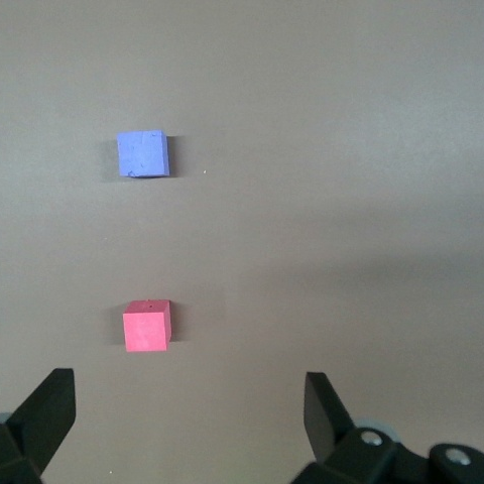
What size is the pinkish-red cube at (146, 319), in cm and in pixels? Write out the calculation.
True size ≈ 7.4 cm
Opposite edges: (146, 301), (148, 350)
Size in pixels = √((148 - 146)² + (350 - 301)²) = 49 px
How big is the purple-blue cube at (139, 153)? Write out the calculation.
True size ≈ 6.4 cm
Opposite edges: (119, 155), (166, 152)
Size in pixels = √((166 - 119)² + (155 - 152)²) = 47 px
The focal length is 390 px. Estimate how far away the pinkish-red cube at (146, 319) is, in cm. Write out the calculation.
Depth = focal length · true size / size in pixels = 390 · 7.4 / 49 = 58.9 cm
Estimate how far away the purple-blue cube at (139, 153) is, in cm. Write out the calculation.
Depth = focal length · true size / size in pixels = 390 · 6.4 / 47 = 53.1 cm
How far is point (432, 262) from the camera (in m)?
0.608
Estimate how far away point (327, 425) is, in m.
0.120
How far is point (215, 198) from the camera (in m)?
0.594
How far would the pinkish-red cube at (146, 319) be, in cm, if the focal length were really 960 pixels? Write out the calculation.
Depth = focal length · true size / size in pixels = 960 · 7.4 / 49 = 145.0 cm
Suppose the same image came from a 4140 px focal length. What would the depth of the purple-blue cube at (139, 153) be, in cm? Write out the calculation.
Depth = focal length · true size / size in pixels = 4140 · 6.4 / 47 = 563.7 cm
